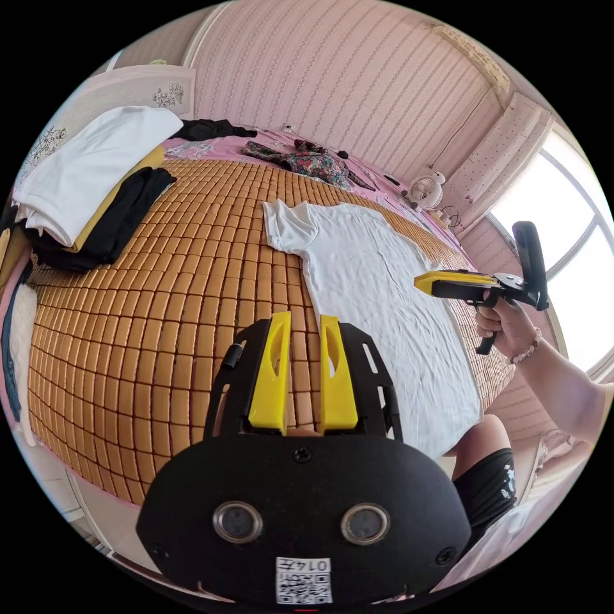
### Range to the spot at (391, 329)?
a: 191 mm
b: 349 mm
b

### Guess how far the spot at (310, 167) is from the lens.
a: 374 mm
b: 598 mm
b

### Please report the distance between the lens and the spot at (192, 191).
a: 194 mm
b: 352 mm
b

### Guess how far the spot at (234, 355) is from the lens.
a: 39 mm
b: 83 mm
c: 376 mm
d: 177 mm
b

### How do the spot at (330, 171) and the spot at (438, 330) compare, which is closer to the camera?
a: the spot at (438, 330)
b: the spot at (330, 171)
a

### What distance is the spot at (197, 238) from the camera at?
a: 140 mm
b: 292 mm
b

